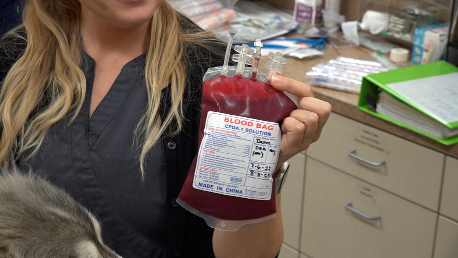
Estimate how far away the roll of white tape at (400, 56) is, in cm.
218.8
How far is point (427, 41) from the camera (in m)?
2.096
